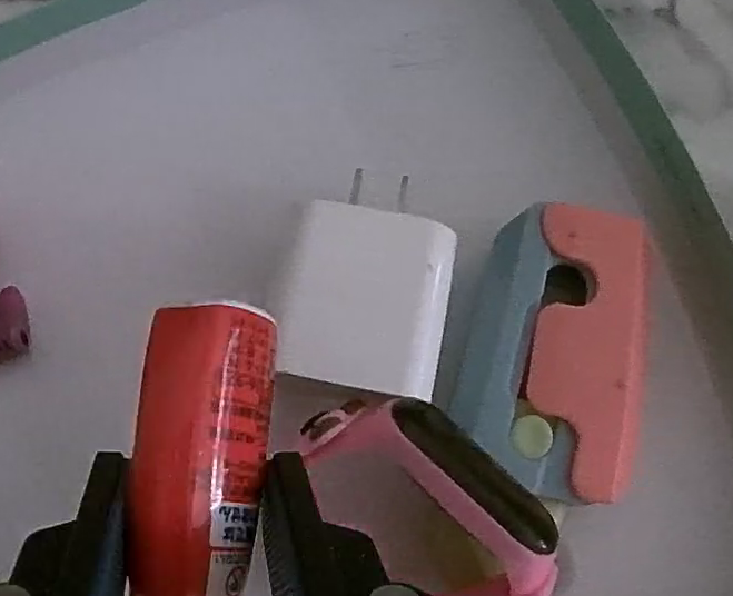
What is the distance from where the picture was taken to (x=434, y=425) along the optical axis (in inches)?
5.35

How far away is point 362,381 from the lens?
145 millimetres

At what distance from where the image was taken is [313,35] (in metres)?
0.202

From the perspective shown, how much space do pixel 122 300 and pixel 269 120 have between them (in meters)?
0.067

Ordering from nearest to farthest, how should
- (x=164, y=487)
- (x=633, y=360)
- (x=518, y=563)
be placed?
(x=164, y=487), (x=518, y=563), (x=633, y=360)

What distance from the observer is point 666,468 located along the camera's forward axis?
0.541 ft

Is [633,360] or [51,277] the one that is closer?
[633,360]

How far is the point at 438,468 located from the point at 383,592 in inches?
1.94

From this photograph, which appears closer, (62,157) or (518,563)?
(518,563)

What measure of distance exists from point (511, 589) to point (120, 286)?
12.6 centimetres

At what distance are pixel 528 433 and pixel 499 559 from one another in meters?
0.033

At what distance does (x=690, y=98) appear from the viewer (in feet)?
0.661

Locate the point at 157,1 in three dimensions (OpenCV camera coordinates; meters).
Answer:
(-0.061, -0.093, 0.191)

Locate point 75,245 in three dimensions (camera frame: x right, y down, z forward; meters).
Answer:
(-0.082, -0.015, 0.181)

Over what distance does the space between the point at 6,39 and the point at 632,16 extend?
0.207 metres

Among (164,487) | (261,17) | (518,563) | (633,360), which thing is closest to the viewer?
(164,487)

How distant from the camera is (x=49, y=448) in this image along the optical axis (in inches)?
6.50

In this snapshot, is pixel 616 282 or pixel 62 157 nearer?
pixel 616 282

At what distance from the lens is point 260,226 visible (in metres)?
0.184

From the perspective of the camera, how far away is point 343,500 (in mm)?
162

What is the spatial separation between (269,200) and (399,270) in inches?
2.04

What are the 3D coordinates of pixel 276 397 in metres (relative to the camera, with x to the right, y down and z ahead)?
(-0.022, 0.025, 0.170)

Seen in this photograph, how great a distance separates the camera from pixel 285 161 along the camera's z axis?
18.9 cm
